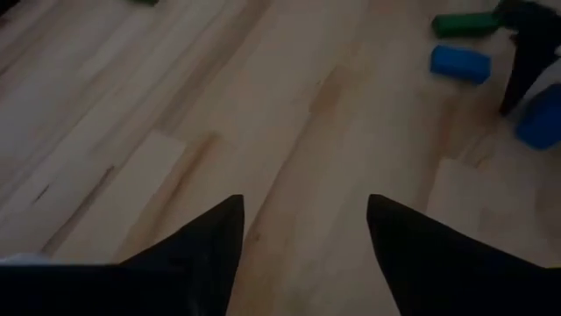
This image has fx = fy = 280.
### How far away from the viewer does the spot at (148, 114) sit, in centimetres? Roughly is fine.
29 centimetres

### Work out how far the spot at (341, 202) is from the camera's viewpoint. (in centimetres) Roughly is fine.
26 centimetres

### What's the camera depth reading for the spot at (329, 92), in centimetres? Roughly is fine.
31 centimetres

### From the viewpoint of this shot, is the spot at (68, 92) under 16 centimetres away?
nope

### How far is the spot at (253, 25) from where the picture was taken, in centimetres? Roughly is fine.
35 centimetres

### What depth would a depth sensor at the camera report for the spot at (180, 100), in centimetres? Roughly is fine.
30 centimetres

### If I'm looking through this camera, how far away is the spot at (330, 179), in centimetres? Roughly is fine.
27 centimetres

